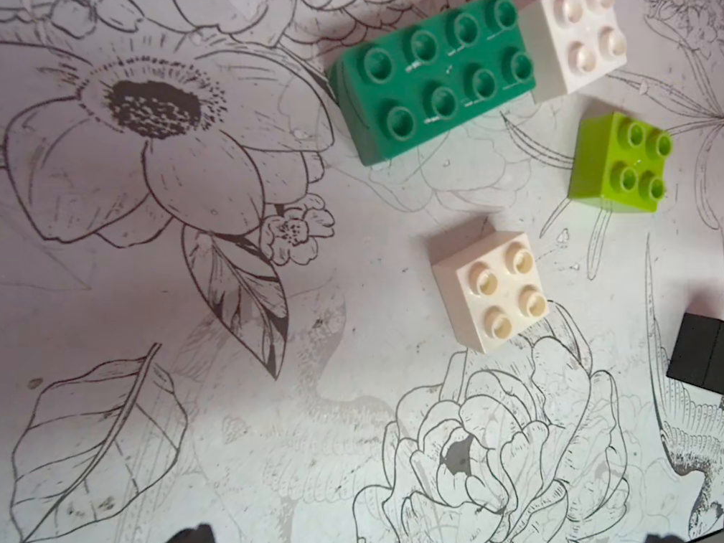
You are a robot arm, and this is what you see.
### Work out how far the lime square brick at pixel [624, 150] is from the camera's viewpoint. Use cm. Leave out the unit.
18.9

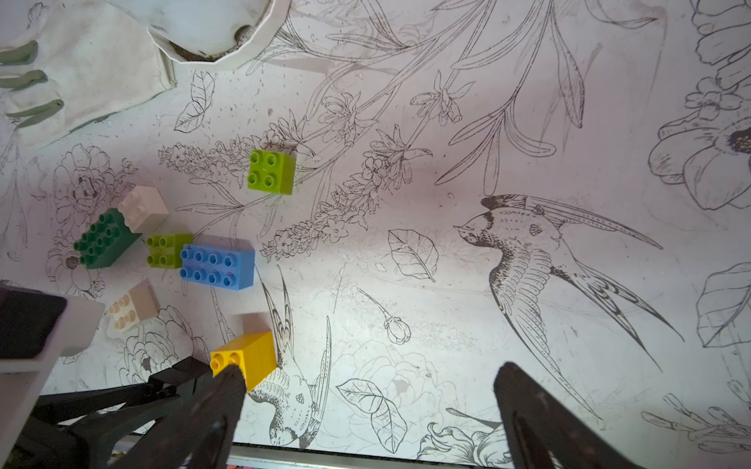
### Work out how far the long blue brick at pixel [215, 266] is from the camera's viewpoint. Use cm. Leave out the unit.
23.5

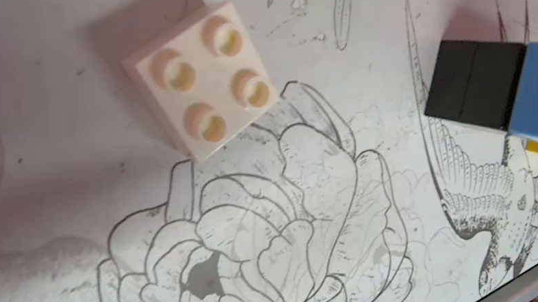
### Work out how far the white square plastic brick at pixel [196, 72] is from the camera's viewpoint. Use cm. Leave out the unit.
12.4

